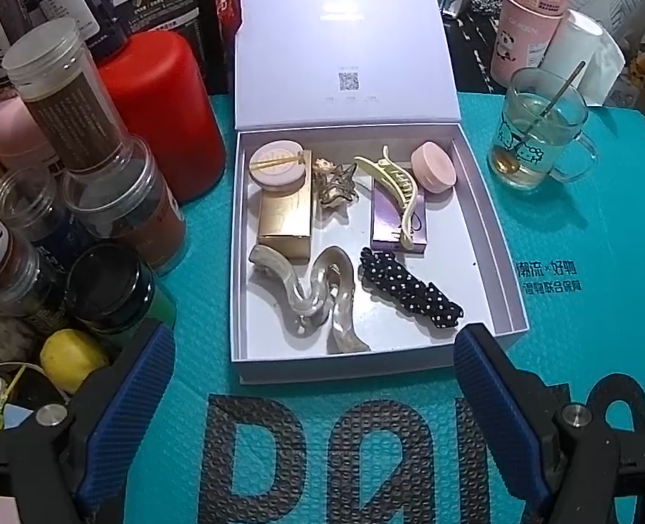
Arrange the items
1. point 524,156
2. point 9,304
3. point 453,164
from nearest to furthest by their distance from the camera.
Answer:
point 9,304, point 524,156, point 453,164

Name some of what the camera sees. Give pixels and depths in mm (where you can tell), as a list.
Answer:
- black beaded clip [408,290]: 353 mm
- gold box [285,217]: 365 mm
- spoon [553,105]: 386 mm
- clear wavy clip [312,297]
- open lilac box [468,231]: 404 mm
- pink round case [433,167]: 396 mm

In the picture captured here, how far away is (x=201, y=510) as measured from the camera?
284 millimetres

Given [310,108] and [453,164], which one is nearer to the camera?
[310,108]

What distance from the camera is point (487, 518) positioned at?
0.282 metres

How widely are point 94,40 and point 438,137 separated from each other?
33.6cm

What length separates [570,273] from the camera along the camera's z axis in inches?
15.20

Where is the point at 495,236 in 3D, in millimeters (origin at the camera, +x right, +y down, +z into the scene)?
(147, -19, 352)

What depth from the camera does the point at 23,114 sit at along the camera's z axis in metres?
0.268

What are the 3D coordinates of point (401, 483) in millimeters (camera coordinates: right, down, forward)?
(60, 170, 300)

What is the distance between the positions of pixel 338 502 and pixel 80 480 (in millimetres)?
273

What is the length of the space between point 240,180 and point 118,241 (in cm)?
12.6

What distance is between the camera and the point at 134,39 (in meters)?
0.326

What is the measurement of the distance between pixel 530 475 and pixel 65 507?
0.084 m

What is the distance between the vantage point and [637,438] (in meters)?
0.069

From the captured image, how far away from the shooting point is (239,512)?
285 millimetres

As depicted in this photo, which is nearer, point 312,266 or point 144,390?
point 144,390

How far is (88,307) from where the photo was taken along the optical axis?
11.34 inches
